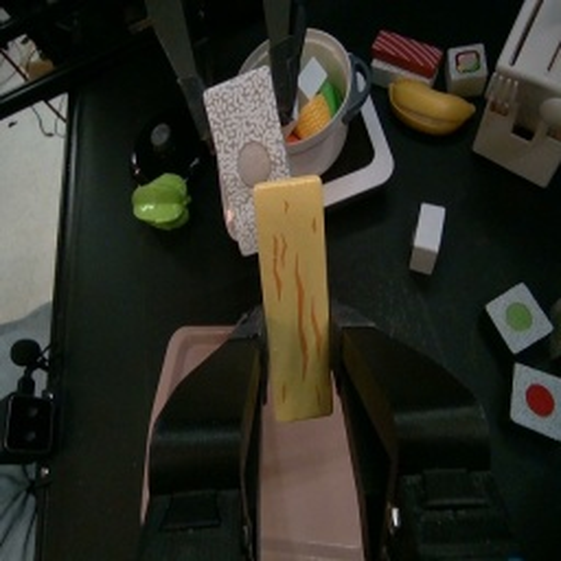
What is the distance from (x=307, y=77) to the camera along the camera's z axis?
29.9 cm

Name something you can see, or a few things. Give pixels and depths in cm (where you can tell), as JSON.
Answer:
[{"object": "green fruit", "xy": [158, 204], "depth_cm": 35.2}, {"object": "banana", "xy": [437, 104], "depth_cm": 31.5}, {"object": "tan-yellow block", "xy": [292, 296]}]

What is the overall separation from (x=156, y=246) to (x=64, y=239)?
12.9 centimetres

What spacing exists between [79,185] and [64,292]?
11.2 centimetres

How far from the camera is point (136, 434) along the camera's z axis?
31.1cm

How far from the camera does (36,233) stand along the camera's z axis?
1.34 m

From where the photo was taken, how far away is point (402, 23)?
1.256 ft

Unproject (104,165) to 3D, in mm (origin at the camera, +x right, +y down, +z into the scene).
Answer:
(-225, -111, 436)

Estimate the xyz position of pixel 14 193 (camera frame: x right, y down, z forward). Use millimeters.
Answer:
(-1126, -278, 1442)

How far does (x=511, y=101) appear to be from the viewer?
26.2 centimetres

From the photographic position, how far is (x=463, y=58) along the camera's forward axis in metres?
0.33

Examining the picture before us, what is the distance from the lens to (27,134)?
1.56 m

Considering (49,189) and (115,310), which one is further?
(49,189)

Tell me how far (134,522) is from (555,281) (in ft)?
1.22

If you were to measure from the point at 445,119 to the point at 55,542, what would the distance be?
0.45m

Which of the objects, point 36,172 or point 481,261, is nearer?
point 481,261

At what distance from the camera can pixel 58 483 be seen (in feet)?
1.02
